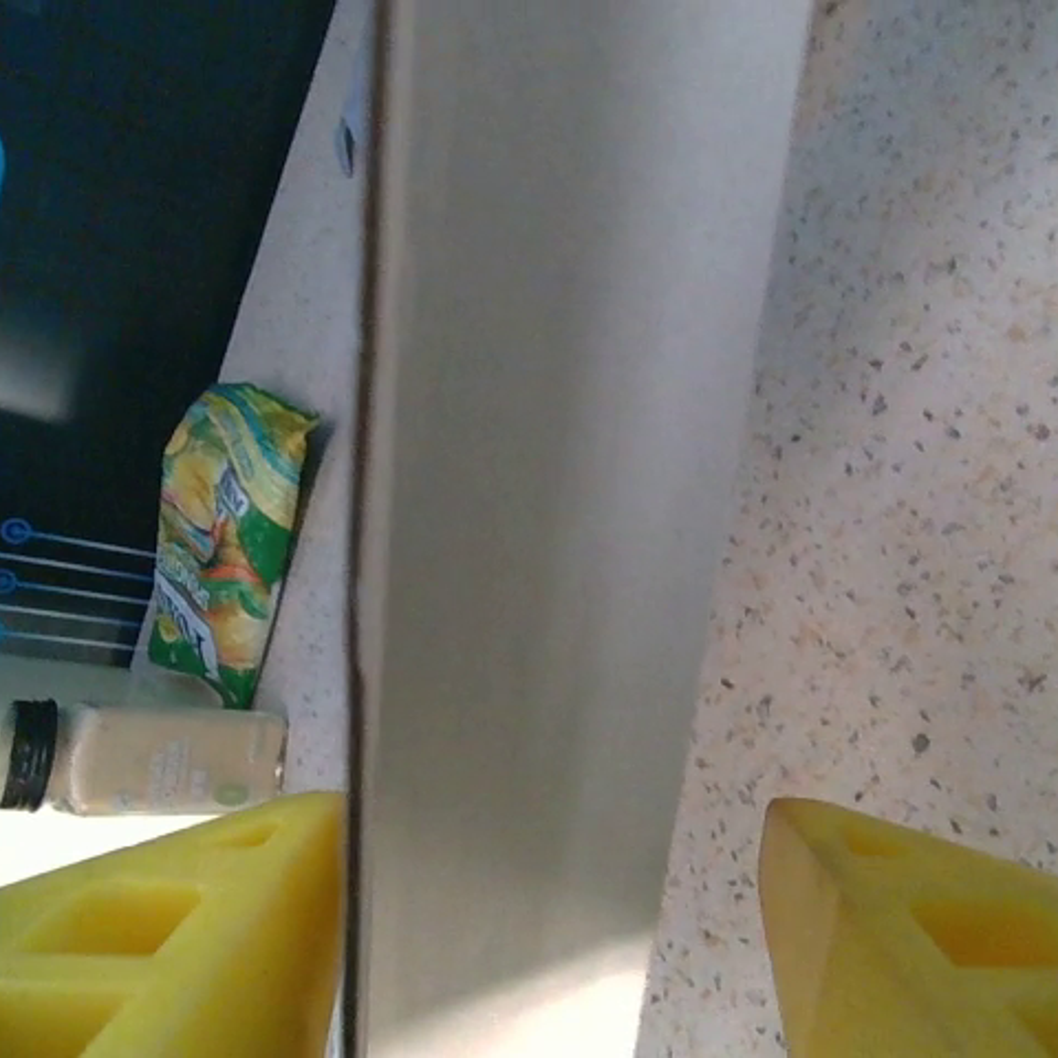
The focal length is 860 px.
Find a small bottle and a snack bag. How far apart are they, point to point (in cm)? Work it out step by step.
Small bottle: at (82, 759), depth: about 32.4 cm
Snack bag: at (232, 457), depth: about 40.3 cm
Gap in the image plane: about 12.5 cm
Depth gap = 40.3 - 32.4 = 7.9 cm
Distance = sqrt(gap in the image plane^2 + depth gap^2) = sqrt(12.5^2 + 7.9^2) = 14.8 cm
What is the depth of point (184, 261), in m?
0.567
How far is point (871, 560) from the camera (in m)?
0.180
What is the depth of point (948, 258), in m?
0.179
